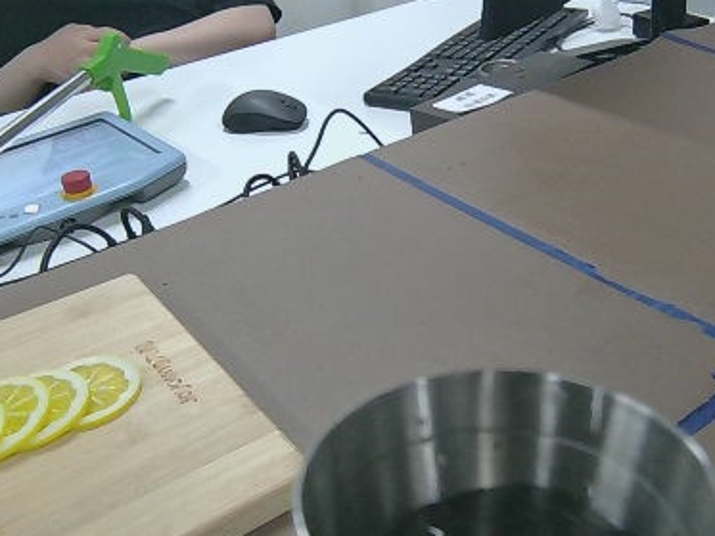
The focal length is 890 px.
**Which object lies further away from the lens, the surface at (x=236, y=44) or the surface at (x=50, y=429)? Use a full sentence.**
Between the surface at (x=236, y=44) and the surface at (x=50, y=429), the object deeper in the scene is the surface at (x=236, y=44).

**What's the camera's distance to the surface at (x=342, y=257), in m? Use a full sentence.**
The surface at (x=342, y=257) appears at a camera distance of 0.619 m.

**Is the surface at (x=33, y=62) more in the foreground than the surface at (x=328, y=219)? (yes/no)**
no

